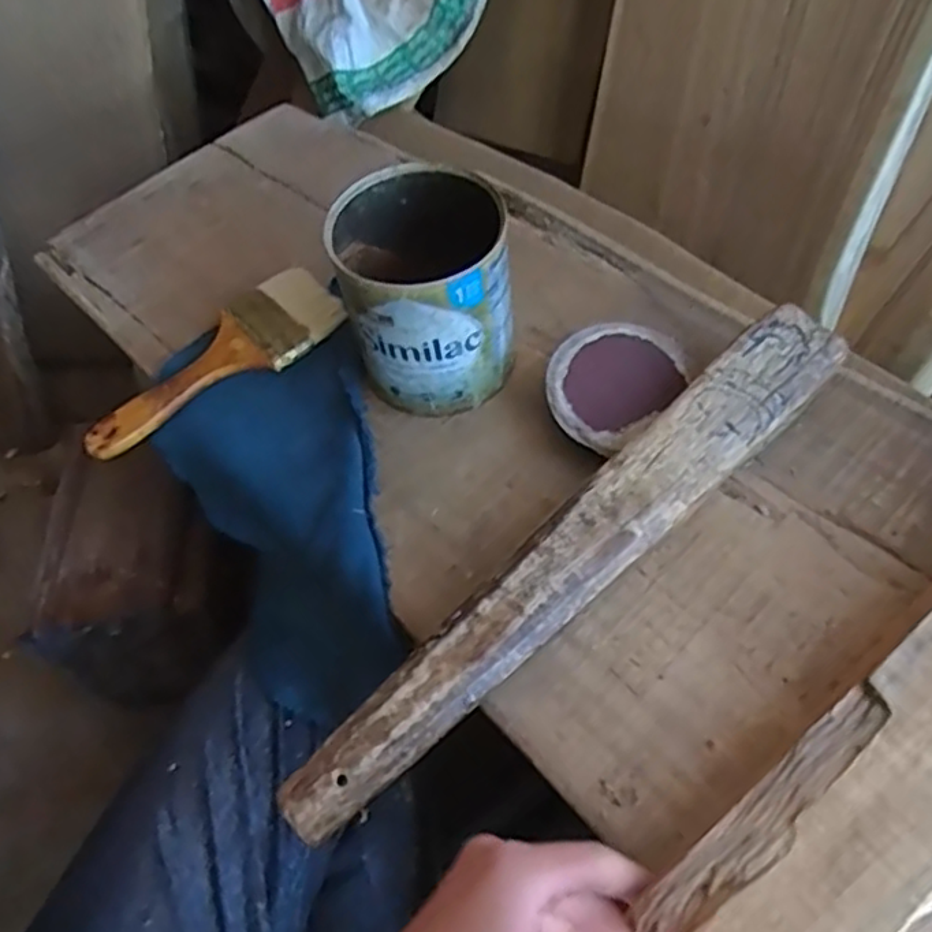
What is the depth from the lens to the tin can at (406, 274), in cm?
47.2
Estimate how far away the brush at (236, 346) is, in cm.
51.8
